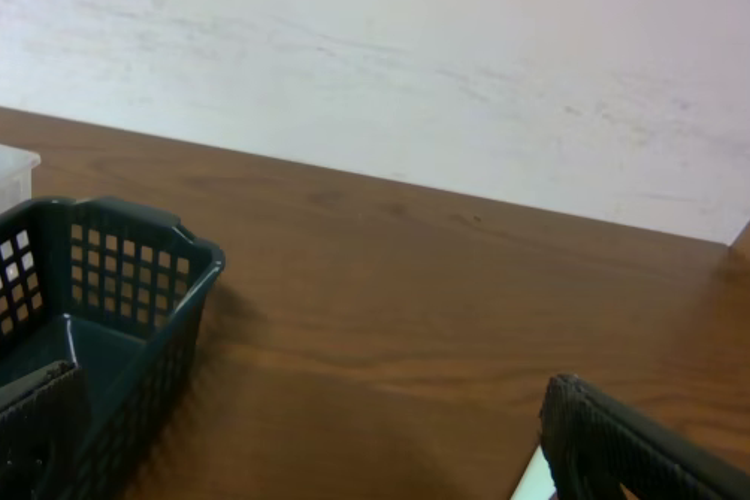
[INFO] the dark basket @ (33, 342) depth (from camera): 30cm
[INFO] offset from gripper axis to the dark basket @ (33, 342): 18cm left, 12cm down
